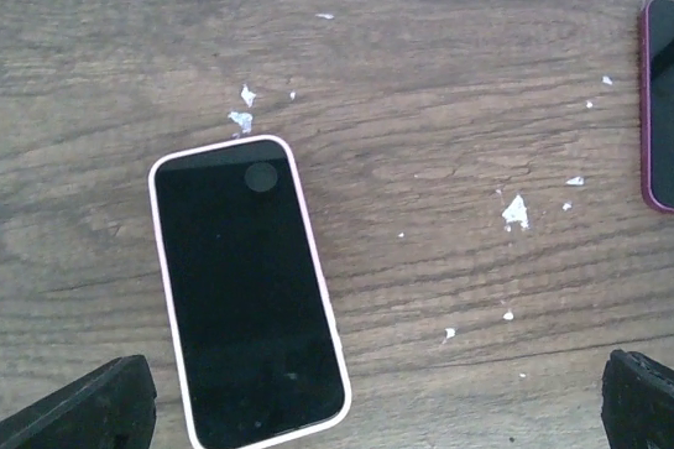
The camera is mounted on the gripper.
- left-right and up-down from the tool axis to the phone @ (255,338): 5.8 cm left and 8.2 cm down
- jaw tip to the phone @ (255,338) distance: 15.0 cm
